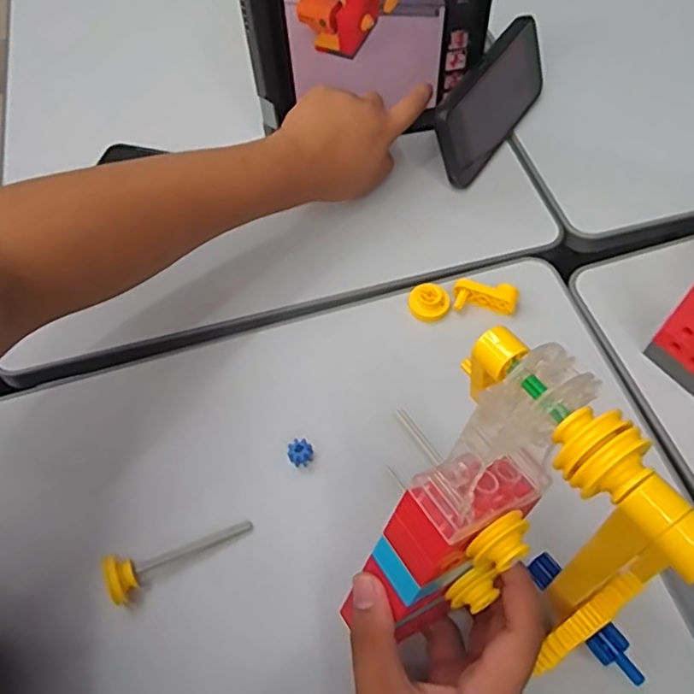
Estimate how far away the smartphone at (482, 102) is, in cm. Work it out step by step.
Edges: (537, 35), (442, 158)
Real span across the view ~ 14.6 cm
Span in pixels = sqrt((537 - 442)**2 + (158 - 35)**2) = 155 px
Focal length ~ 610 px
Depth = focal length * real span / span in pixels = 610 * 14.6 / 155 = 57.5 cm
